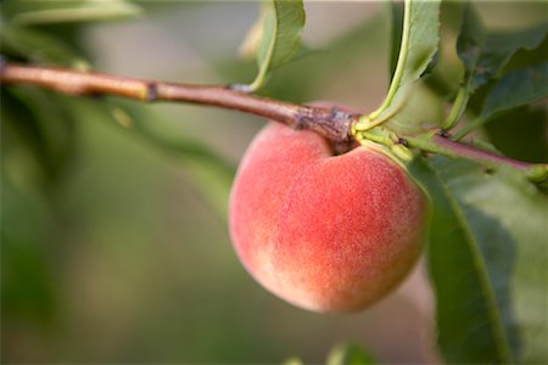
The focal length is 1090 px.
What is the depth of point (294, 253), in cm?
36.6
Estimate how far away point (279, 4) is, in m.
0.375
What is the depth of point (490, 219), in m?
0.331
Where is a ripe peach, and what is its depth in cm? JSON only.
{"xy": [324, 220], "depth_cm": 35.8}
